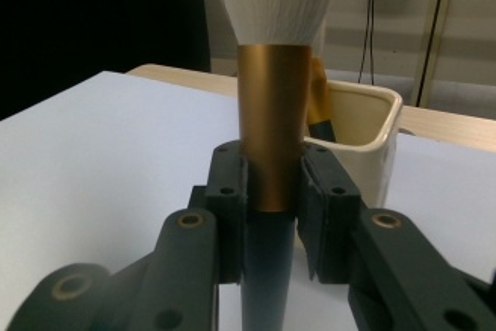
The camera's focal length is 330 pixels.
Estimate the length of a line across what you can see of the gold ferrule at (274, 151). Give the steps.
Physical size: about 4.4 cm
Opposite edges: (274, 46), (274, 210)
Size in the image = 210 - 46 = 164 px
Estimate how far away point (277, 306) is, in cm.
9.9
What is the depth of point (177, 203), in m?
0.318
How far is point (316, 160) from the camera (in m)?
0.092
